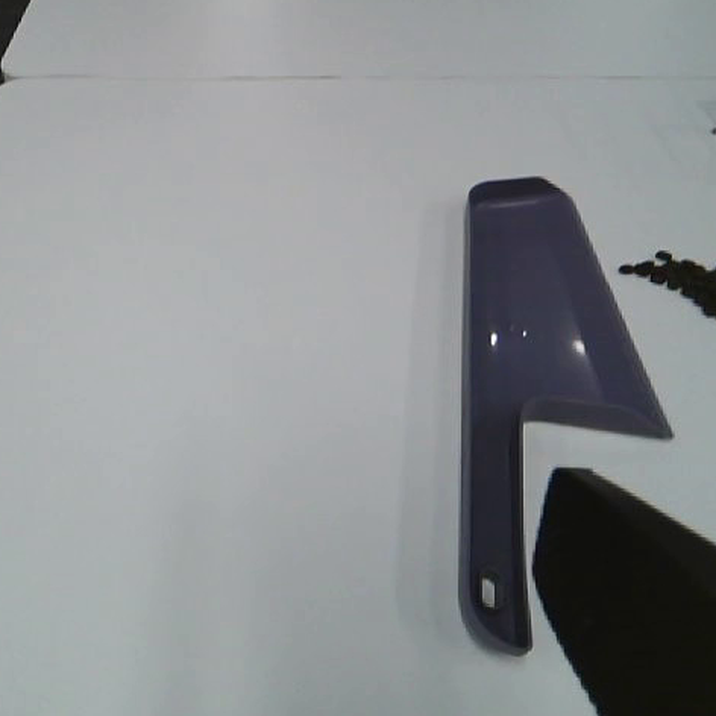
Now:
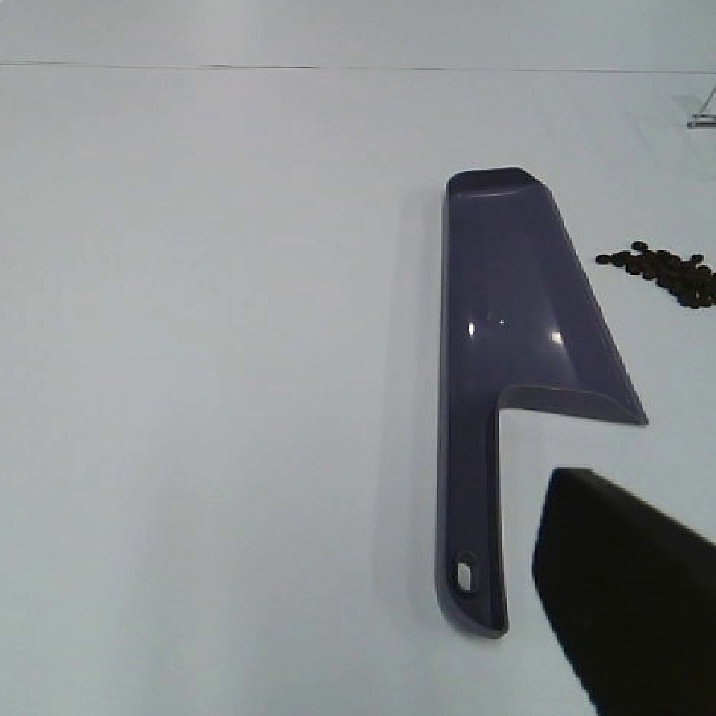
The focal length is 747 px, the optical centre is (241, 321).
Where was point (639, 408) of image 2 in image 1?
[663, 422]
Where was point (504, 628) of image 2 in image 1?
[528, 646]
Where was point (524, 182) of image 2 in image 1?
[546, 192]
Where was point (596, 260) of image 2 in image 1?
[620, 270]
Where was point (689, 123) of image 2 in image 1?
[714, 129]
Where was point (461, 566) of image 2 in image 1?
[485, 582]
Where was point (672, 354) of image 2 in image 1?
[699, 365]
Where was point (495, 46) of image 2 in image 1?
[515, 54]
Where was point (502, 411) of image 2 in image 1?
[526, 424]
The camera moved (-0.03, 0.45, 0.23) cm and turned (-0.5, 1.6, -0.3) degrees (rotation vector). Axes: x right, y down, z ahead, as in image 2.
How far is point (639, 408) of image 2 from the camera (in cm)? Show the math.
Same point in image 1: (663, 422)
Lens distortion: small
Without the rotation = (663, 422) rotated by (0.5, -1.6, 0.3) degrees = (635, 416)
Disparity in y = 416 - 408 = 8 px, too small to triangulate
Depth ~ 42.3 cm
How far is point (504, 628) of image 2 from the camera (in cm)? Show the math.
Same point in image 1: (528, 646)
Lens distortion: small
Without the rotation = (528, 646) rotated by (0.5, -1.6, 0.3) degrees = (502, 636)
Disparity in y = 636 - 628 = 8 px, too small to triangulate
Depth ~ 34.4 cm
